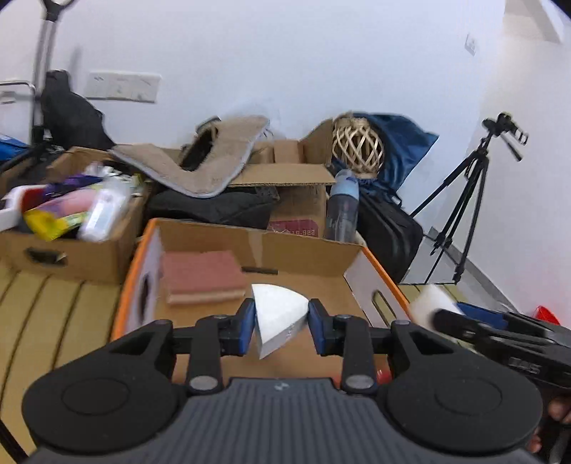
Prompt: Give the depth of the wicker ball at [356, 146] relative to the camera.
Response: ~77.9 cm

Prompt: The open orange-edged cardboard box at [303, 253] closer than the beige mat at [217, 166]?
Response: Yes

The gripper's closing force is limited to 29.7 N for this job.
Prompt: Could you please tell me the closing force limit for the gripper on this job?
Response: The gripper's closing force is limited to 29.7 N.

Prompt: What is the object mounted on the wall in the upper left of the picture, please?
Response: A white electrical outlet panel

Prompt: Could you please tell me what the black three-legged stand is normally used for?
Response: Holding a camera or similar device steady

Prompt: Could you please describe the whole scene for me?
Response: A black gripper is in the foreground, with a white object between its fingers and an open cardboard box just beyond it. Behind that are more boxes filled with assorted items, a dark bag and a bottle, all in front of a white wall. A black stand with spread legs is on the right.

